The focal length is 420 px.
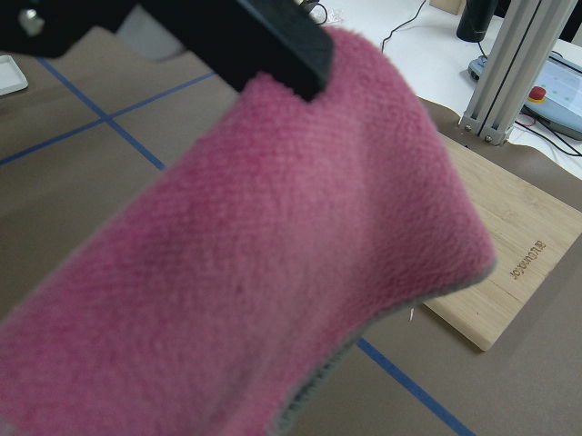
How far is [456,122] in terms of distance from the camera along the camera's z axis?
632 mm

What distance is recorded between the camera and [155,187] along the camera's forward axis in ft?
0.279

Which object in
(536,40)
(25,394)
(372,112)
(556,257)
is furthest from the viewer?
(536,40)

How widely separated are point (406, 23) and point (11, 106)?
3.072ft

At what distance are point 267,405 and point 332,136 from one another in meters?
0.080

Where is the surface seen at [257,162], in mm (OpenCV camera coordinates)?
(-7, -11, 84)

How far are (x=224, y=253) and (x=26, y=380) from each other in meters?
0.041

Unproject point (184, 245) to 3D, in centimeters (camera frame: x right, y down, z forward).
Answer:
(-2.1, 0.6, 8.1)

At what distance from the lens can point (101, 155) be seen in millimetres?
557

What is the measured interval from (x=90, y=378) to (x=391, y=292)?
0.082 meters

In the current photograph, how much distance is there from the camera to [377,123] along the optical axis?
0.329 feet

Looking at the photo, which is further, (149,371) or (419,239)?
(419,239)

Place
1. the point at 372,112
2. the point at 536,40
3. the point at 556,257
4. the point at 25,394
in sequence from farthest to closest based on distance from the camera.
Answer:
the point at 536,40, the point at 556,257, the point at 372,112, the point at 25,394

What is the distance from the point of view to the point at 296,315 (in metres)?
0.102

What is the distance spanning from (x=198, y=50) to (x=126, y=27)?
1.29 inches

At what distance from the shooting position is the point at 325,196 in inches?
3.69

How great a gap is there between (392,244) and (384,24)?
3.687ft

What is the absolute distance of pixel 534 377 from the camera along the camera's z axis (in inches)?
15.00

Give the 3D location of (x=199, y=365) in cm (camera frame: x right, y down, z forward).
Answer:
(-1.9, 3.0, 8.5)

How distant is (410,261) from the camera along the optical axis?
0.388ft

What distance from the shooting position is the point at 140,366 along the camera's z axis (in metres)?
0.080

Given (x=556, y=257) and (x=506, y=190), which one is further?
(x=506, y=190)

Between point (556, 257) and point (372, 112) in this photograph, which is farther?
point (556, 257)
